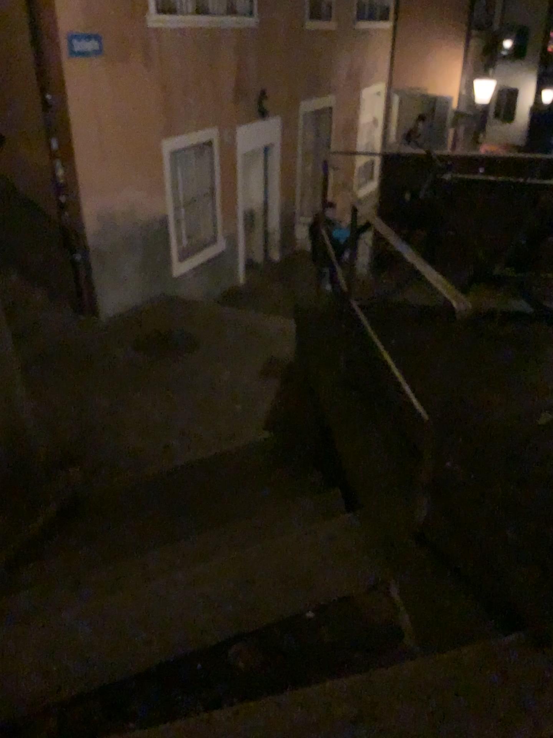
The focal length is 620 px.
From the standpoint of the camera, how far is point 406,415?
2.77 m

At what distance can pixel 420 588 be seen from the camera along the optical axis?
6.35ft

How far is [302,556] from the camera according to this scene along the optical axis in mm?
2066

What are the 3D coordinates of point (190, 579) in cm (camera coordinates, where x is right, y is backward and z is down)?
(-29, -206, 73)

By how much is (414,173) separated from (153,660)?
118 inches

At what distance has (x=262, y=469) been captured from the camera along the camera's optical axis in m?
3.59

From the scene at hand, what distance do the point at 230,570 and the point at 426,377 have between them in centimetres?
154

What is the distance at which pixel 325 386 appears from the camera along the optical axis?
10.1 feet

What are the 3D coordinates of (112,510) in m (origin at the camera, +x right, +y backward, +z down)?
(-0.87, -3.30, 0.80)

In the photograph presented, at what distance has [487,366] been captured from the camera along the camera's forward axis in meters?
3.21

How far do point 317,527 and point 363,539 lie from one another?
203 mm

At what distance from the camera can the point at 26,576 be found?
2346 millimetres

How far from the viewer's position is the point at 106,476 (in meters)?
4.30

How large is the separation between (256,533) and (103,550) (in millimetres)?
634

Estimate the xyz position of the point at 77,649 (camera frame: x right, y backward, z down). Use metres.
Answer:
(-0.56, -1.73, 0.81)

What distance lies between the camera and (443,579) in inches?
77.2
